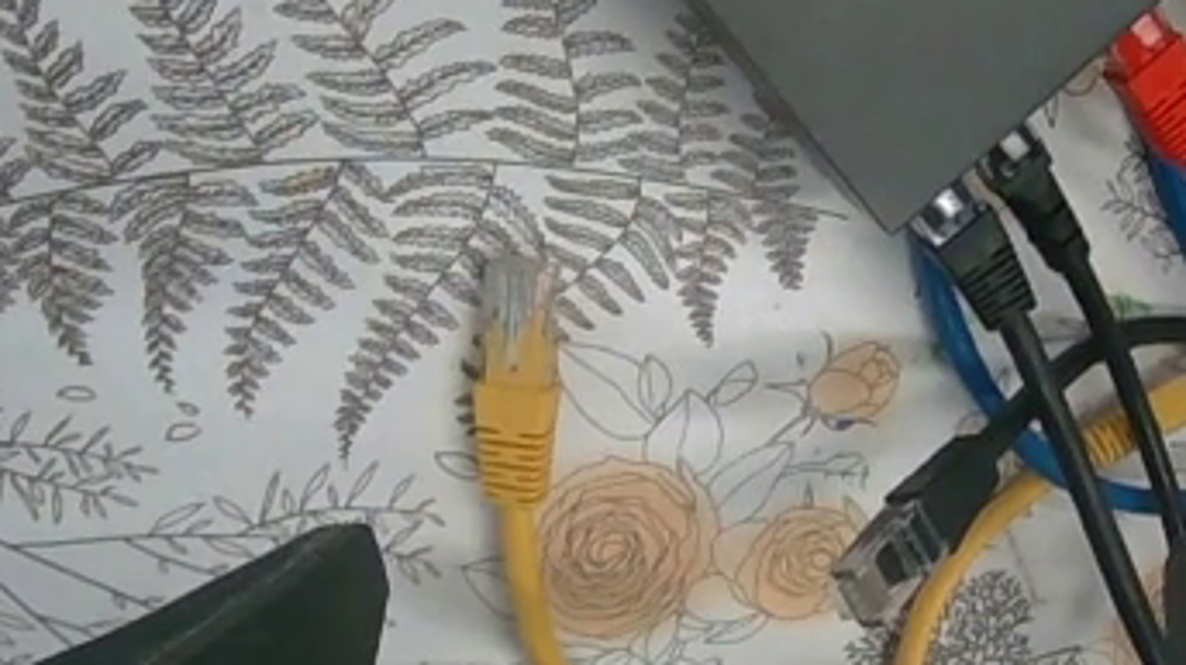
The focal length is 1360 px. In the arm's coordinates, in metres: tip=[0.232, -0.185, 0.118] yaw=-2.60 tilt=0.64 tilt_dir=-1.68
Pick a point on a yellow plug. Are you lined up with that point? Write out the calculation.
Yellow plug: at (518, 384)
Where the gripper would land if it went straight down: (544, 324)
Gap right in the picture ≈ -0.006 m
Gap up in the picture ≈ -0.009 m
Picture right, in the arm's axes = (cos(yaw), sin(yaw)) = (cos(-2.60), sin(-2.60)) = (-0.857, -0.516)
Picture up, in the arm's axes = (-sin(yaw), cos(yaw)) = (0.516, -0.857)
Move = gap right · picture right + gap up · picture up = -0.006 · (-0.857, -0.516) + (-0.009) · (0.516, -0.857) = (0.000, 0.011) m
Target = tip + move = (0.232, -0.185) + (0.000, 0.011) = (0.232, -0.174) m
Length of the move = √(0.000² + 0.011²) = 0.011 m
Lined up (within 0.02 m)? 0.011 < 0.02, so yes
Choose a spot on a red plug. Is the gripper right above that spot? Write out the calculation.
Red plug: at (1156, 67)
Where the gripper would land if it went straight down: (544, 324)
Gap right in the picture ≈ 0.104 m
Gap up in the picture ≈ 0.040 m
Picture right, in the arm's axes = (cos(yaw), sin(yaw)) = (cos(-2.60), sin(-2.60)) = (-0.857, -0.516)
Picture up, in the arm's axes = (-sin(yaw), cos(yaw)) = (0.516, -0.857)
Move = gap right · picture right + gap up · picture up = 0.104 · (-0.857, -0.516) + 0.040 · (0.516, -0.857) = (-0.068, -0.088) m
Target = tip + move = (0.232, -0.185) + (-0.068, -0.088) = (0.164, -0.273) m
Length of the move = √((-0.068)² + (-0.088)²) = 0.111 m
Lined up (within 0.02 m)? 0.111 ≥ 0.02, so no
